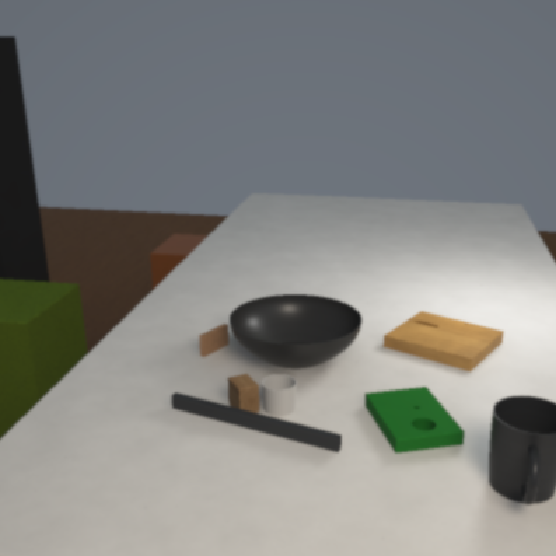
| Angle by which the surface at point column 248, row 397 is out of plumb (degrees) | 0 degrees |
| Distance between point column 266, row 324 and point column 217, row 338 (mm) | 84 millimetres |
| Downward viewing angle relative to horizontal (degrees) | 19 degrees |
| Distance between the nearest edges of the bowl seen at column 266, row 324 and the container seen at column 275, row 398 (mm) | 44 millimetres |
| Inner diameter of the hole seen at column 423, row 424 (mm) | 29 millimetres |
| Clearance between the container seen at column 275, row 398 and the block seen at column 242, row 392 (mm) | 5 millimetres |
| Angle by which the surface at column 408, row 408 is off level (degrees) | 1 degree |
